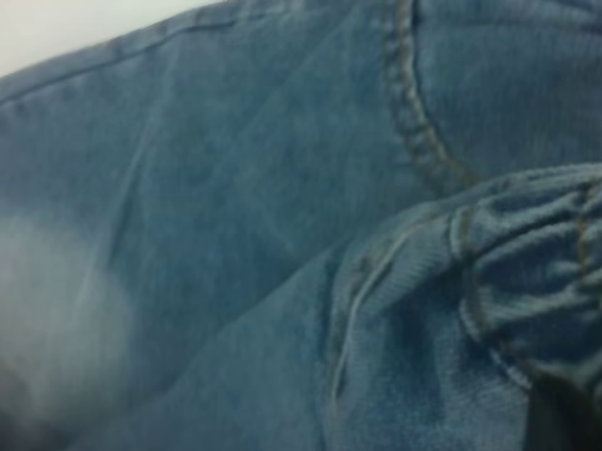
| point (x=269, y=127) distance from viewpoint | 303 millimeters |
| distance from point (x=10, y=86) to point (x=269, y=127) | 158 millimeters |
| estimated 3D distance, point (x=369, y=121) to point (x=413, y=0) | 45 millimeters |
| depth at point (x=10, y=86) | 383 millimeters |
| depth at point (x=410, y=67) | 270 millimeters |
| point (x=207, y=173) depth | 314 millimeters |
